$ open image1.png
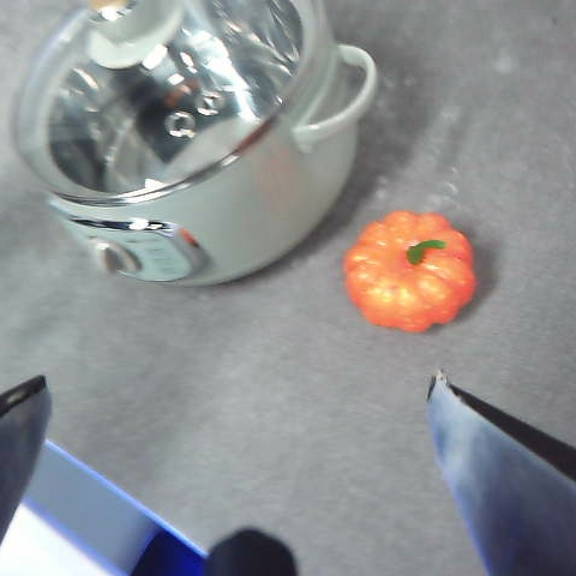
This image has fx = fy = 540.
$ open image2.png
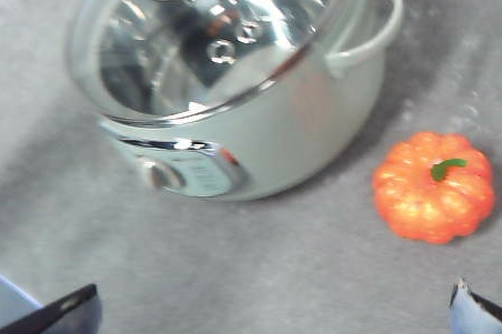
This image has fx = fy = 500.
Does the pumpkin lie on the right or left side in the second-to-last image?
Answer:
right
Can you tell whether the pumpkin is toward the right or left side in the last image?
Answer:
right
